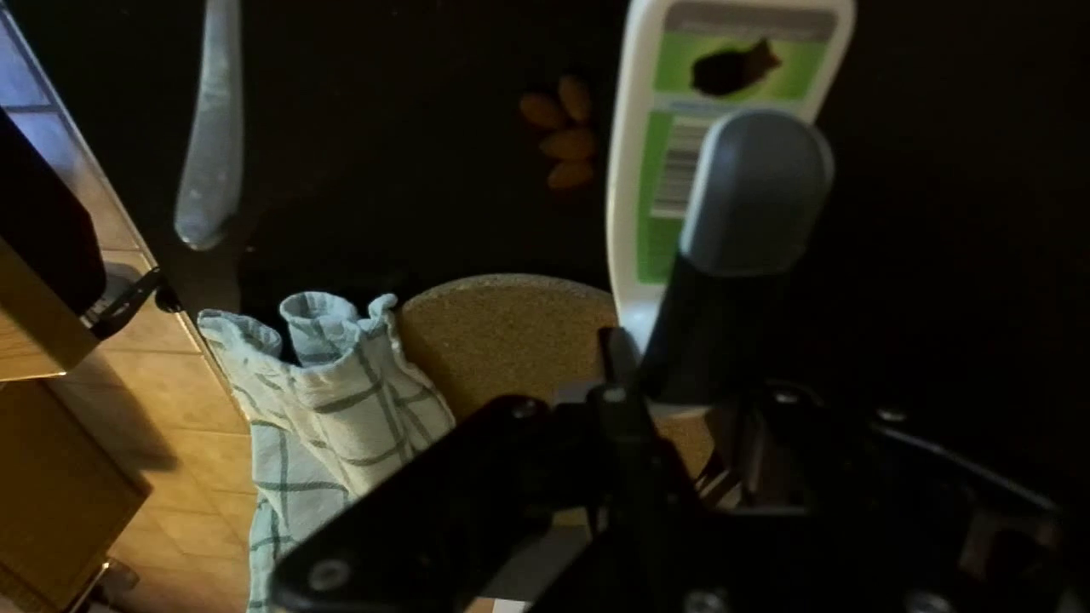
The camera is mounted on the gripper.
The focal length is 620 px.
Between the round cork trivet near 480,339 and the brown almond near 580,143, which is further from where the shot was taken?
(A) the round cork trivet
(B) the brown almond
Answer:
(A)
